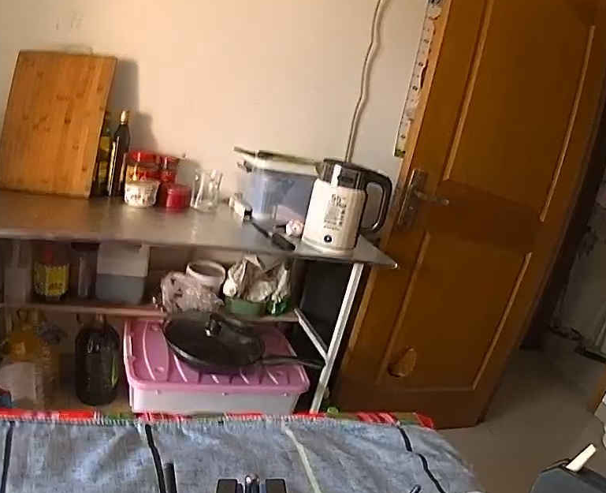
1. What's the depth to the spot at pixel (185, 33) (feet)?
5
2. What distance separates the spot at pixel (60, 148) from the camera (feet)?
4
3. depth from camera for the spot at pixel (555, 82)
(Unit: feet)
5
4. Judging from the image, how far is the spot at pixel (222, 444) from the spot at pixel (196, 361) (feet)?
3
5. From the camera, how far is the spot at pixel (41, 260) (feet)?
4
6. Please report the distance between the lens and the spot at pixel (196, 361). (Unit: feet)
4
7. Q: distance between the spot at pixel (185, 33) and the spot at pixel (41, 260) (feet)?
3
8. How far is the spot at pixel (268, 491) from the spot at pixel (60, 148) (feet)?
5
